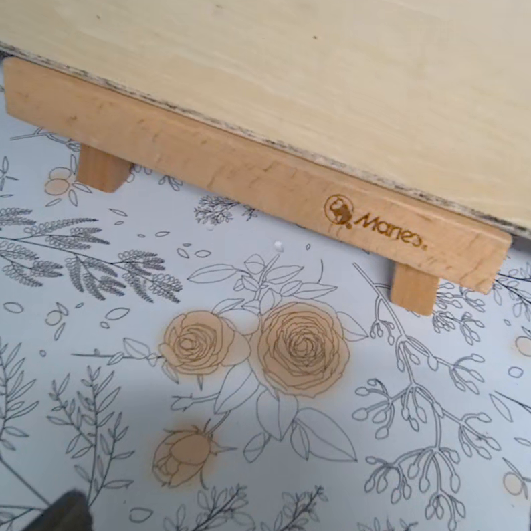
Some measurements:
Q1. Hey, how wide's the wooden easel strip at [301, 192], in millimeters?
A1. approx. 21 millimeters

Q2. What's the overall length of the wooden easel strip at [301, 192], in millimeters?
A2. approx. 189 millimeters

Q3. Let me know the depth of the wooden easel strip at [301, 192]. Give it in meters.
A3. approx. 0.156 meters

